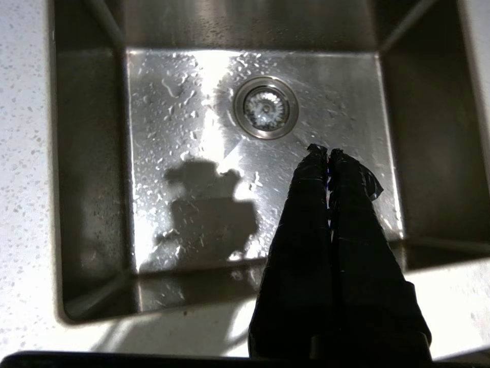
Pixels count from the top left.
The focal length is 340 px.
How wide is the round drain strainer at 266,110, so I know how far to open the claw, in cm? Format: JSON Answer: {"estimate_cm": 11.1}
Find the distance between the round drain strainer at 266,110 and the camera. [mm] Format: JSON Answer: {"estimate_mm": 582}
